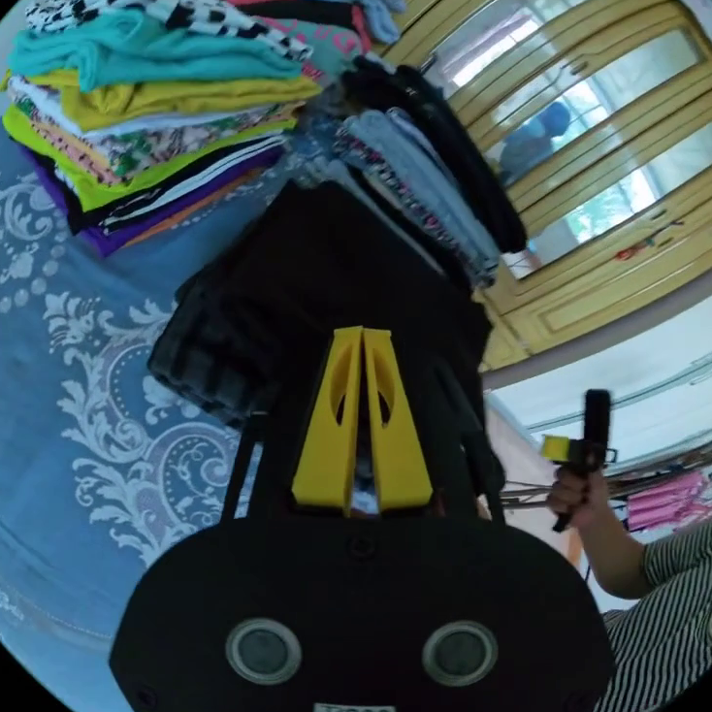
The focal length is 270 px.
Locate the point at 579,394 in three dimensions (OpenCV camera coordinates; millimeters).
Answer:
(1457, 269, 1411)

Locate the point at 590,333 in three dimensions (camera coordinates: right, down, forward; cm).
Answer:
(133.9, -11.4, 120.6)

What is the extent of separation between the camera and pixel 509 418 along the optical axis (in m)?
1.967

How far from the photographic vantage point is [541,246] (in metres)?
1.045

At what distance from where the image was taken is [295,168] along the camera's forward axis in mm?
508

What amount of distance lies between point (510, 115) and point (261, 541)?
127.4 centimetres

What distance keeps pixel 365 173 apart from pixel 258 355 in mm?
496

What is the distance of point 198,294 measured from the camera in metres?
0.210

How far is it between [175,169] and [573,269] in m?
1.502

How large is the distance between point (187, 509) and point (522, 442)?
2.644 metres

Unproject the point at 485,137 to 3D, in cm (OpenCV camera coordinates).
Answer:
(51.0, -85.5, 78.3)

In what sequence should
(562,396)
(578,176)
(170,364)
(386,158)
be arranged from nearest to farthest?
(170,364) → (386,158) → (578,176) → (562,396)

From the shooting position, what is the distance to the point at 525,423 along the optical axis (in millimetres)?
1922

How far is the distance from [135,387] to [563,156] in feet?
4.610

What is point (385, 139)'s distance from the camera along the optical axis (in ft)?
1.405

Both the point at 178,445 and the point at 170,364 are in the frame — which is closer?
the point at 170,364

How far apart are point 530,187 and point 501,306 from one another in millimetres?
660

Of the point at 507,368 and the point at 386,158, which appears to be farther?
the point at 507,368

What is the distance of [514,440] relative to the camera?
2.082 m

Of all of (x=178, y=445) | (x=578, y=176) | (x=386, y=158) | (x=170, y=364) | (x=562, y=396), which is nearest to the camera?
(x=170, y=364)

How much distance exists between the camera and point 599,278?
970 millimetres

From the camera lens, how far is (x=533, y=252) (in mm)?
1084

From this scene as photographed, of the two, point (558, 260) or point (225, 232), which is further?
point (558, 260)
